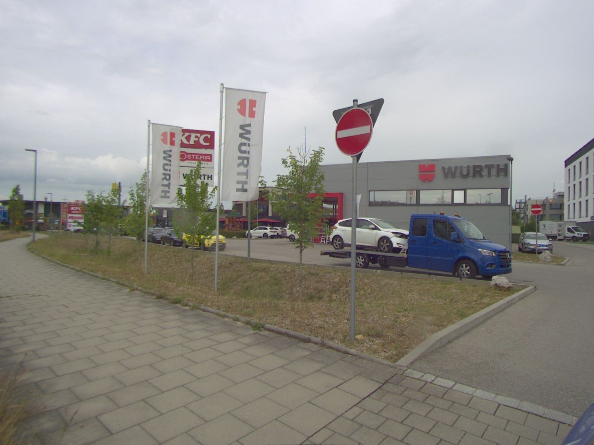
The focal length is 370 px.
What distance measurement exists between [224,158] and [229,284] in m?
6.00

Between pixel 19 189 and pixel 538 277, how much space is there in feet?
204

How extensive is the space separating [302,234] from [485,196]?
62.4 ft

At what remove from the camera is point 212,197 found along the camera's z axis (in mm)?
15759

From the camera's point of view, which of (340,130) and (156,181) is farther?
(156,181)

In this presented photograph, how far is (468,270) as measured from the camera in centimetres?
1209

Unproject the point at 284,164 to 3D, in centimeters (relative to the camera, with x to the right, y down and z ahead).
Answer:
(-37, -170, 1114)

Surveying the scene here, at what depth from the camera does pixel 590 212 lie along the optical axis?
55.0 metres

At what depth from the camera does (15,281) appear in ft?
30.2

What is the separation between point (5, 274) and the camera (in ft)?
34.5

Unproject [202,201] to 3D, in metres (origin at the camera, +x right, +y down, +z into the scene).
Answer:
(-4.23, -0.90, 16.63)

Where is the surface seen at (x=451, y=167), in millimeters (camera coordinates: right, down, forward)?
(11367, -3902, 26577)

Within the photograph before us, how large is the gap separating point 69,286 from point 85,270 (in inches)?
94.7

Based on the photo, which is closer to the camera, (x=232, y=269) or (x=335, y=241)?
(x=335, y=241)

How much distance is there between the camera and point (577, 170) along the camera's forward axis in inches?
2455

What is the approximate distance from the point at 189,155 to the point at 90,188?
3308 centimetres

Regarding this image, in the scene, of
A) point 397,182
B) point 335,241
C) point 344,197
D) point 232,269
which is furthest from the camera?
point 344,197

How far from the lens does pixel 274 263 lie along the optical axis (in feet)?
58.9

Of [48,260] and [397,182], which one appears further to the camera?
[397,182]

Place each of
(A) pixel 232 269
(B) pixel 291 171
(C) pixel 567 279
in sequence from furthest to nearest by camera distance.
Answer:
(A) pixel 232 269
(C) pixel 567 279
(B) pixel 291 171

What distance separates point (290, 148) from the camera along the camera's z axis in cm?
1128

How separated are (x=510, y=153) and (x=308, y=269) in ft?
60.0

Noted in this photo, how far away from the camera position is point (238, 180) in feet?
44.1
